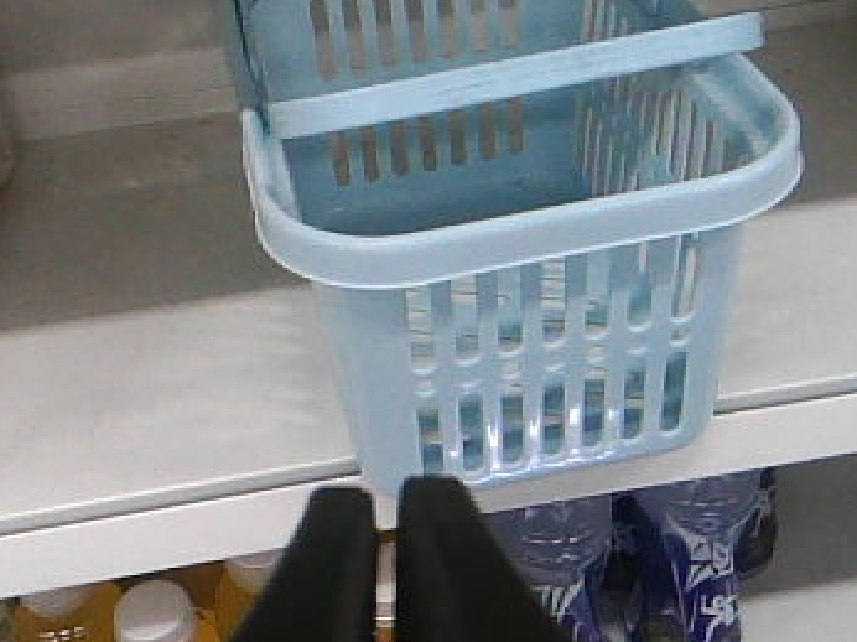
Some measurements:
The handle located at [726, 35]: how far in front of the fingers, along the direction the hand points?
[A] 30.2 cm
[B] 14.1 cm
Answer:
A
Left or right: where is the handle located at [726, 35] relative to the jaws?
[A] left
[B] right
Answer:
B
